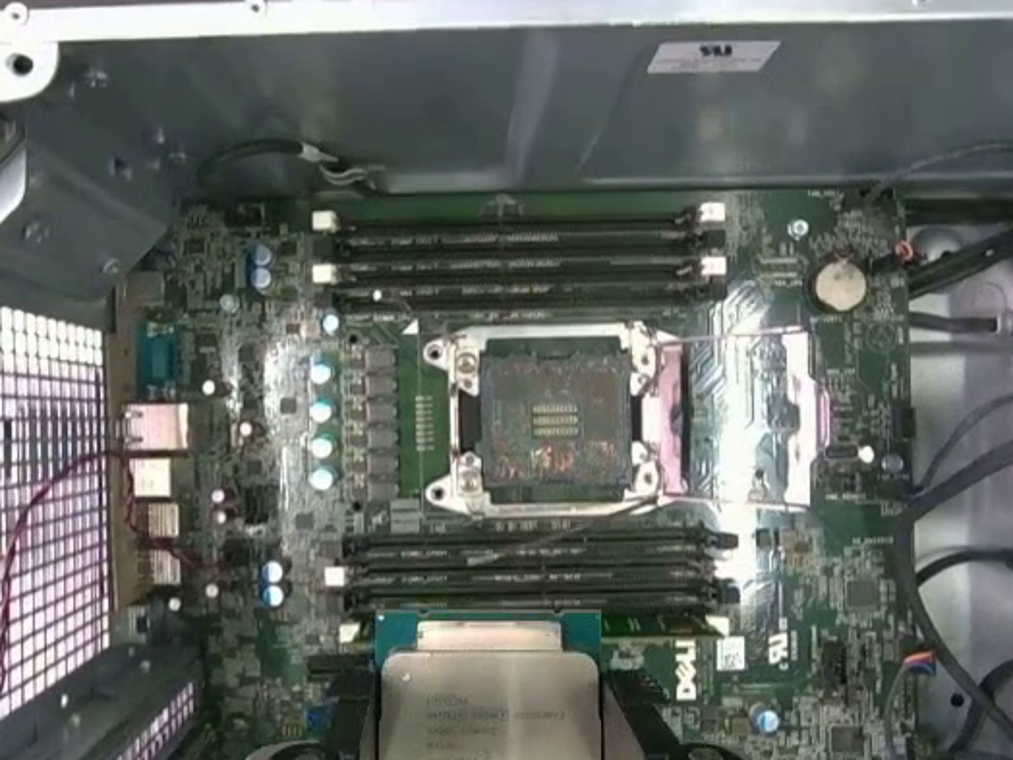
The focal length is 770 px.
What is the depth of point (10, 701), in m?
0.206
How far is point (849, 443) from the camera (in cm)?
29.3
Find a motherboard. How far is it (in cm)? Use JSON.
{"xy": [625, 407], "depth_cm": 30.2}
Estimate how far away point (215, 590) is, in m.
0.295
